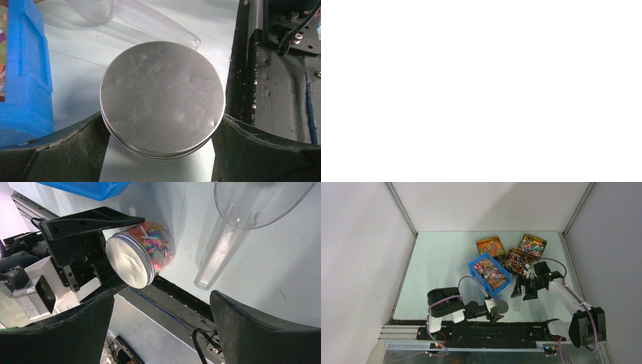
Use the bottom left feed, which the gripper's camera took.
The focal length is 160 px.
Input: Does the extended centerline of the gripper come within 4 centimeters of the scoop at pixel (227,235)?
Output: no
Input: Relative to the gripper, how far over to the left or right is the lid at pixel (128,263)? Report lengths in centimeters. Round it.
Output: 4 centimeters left
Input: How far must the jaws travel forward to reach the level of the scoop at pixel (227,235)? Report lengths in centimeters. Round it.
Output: approximately 7 centimeters
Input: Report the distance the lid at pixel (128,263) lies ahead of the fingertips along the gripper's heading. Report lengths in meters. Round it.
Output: approximately 0.07 meters
